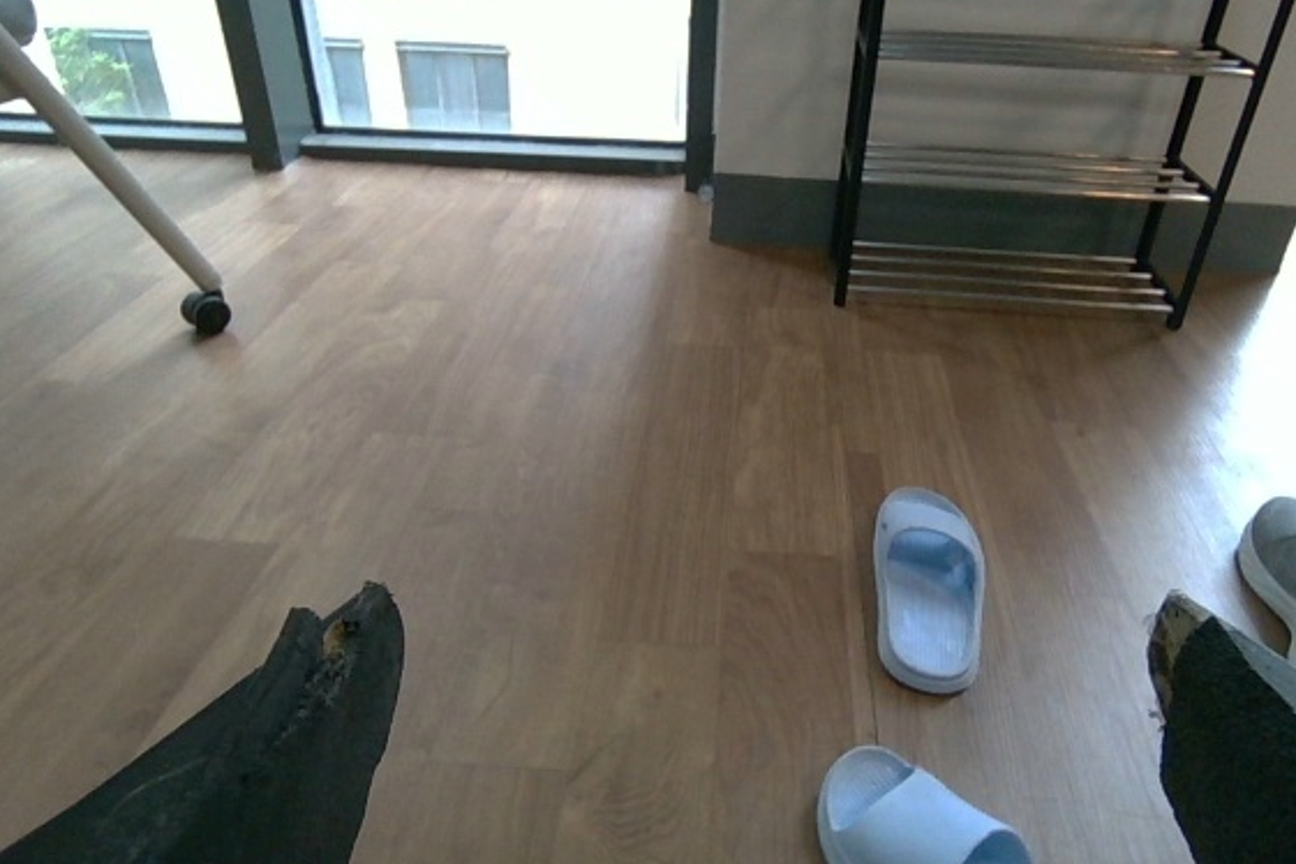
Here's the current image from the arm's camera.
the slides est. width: 8.9cm
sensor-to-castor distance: 122.7cm
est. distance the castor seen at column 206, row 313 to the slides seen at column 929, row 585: 99.6cm
